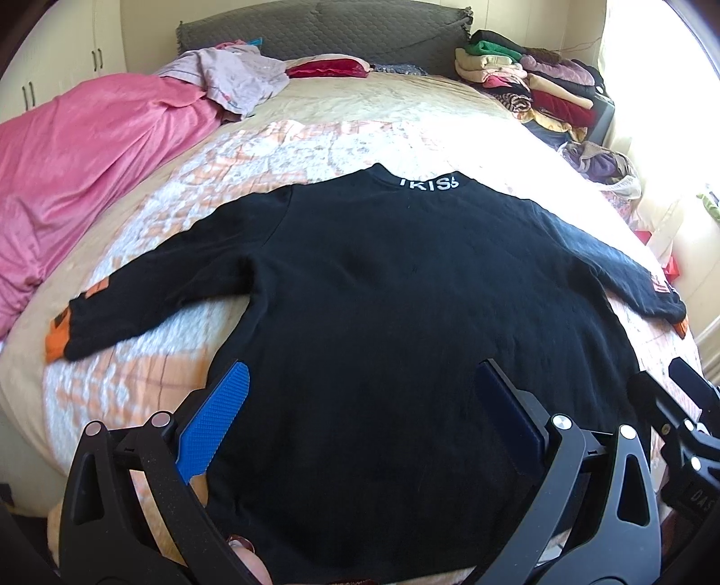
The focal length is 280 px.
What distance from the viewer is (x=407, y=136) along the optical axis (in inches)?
20.89

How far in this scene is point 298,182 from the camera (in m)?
0.374

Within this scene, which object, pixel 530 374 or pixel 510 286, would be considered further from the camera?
pixel 510 286

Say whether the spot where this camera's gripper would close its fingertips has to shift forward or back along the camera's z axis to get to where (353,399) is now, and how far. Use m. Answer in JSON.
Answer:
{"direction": "forward", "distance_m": 0.048}

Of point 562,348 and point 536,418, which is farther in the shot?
point 562,348

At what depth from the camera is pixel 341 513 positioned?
0.138 meters

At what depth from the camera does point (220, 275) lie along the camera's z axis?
237 mm

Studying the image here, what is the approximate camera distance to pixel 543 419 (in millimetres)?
65

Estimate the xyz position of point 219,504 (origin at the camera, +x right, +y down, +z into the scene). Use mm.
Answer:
(-96, 150, 129)

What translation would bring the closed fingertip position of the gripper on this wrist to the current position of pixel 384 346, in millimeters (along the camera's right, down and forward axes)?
(19, 9, 72)

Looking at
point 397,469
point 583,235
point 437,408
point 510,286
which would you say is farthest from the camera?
point 583,235

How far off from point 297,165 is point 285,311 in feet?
0.998

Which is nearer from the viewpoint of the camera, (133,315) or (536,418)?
(536,418)

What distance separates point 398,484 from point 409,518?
0.029m

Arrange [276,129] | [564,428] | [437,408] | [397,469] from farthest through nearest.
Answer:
1. [276,129]
2. [437,408]
3. [397,469]
4. [564,428]

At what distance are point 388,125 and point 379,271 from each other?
0.476 metres

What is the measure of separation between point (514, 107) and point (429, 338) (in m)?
1.632

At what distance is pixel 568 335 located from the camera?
216mm

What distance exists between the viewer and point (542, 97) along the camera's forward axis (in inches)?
42.68

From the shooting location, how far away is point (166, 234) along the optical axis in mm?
306

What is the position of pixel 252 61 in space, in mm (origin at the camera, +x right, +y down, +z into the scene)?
(-556, -1173, 1004)

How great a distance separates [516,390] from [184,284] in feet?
0.905

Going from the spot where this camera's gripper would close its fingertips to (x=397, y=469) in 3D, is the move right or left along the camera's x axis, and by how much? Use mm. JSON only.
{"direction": "right", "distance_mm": 26}

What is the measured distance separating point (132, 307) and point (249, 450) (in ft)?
0.663

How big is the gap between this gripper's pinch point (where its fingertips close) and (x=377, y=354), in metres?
0.070

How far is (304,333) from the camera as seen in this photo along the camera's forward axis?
0.677ft

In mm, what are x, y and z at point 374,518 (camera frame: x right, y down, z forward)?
(10, 154, 136)
